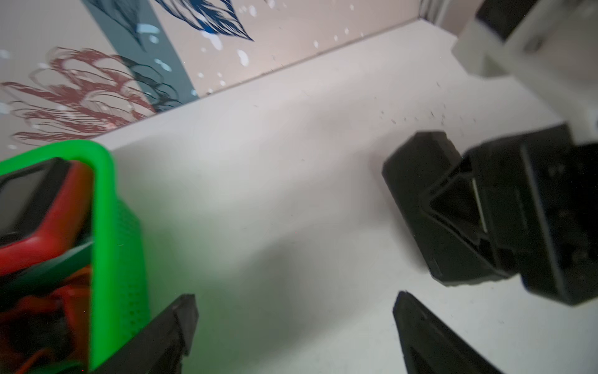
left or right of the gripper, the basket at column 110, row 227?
Left.
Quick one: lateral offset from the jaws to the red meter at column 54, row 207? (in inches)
7.1 inches to the left.
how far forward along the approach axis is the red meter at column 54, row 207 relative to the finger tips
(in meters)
0.071 meters.
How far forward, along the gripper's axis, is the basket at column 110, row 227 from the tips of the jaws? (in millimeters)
64 millimeters.
